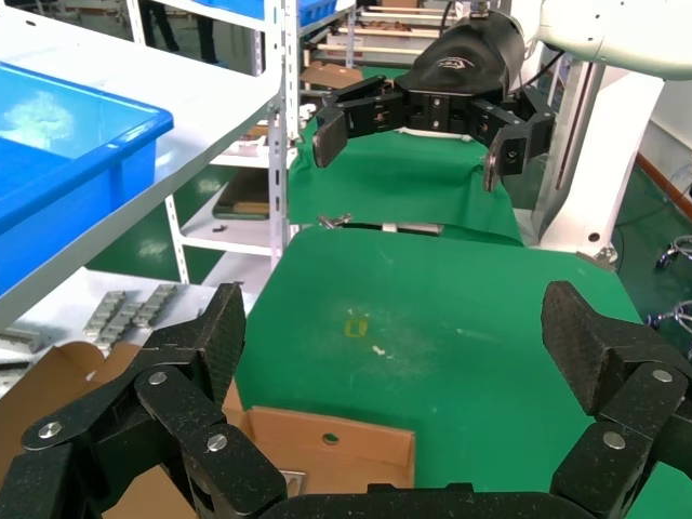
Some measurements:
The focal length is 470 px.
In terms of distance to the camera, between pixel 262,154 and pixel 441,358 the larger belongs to pixel 262,154.
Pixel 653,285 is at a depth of 213.9 centimetres.
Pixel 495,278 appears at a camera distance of 78.8 centimetres.
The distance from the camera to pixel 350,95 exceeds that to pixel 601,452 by 23.4 centimetres.
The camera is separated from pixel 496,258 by 83.5 centimetres.
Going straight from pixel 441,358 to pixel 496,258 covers 28.4 centimetres.
